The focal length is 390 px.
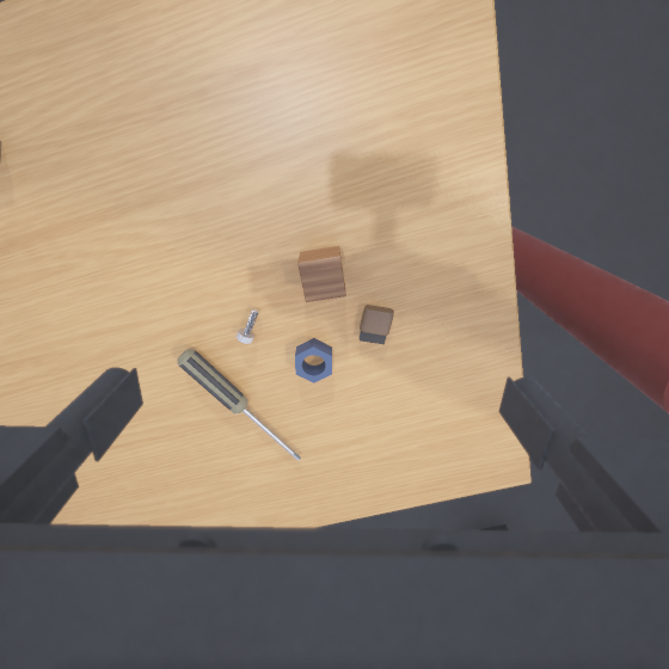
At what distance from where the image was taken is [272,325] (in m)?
0.335

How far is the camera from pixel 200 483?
1.379 ft

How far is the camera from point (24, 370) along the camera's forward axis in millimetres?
352

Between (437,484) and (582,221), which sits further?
(582,221)

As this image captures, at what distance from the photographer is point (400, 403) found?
37.5cm

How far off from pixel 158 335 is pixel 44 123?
168 millimetres

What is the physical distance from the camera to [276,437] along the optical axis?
14.86 inches

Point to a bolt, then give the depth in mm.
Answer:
(246,331), 326 mm

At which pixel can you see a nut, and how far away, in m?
[310,369], 0.346 m

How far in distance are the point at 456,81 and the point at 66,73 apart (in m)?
0.256

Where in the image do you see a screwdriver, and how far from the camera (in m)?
(222, 391), 0.343 m

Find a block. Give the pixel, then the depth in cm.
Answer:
(321, 274), 28.2 cm

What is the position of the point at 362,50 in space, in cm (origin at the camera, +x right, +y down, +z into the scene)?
(1.8, -18.2, 24.7)

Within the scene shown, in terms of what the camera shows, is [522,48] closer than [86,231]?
No

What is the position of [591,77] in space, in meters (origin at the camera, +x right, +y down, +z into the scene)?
(0.677, -0.677, 1.013)

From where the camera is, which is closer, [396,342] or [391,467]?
[396,342]

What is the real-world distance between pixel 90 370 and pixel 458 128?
0.367 meters

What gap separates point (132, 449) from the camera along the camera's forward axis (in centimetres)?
39.7

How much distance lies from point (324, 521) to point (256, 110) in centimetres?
41.9

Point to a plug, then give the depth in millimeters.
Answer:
(375, 324), 324 millimeters

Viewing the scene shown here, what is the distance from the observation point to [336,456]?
40.6cm

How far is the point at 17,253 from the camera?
30.4cm
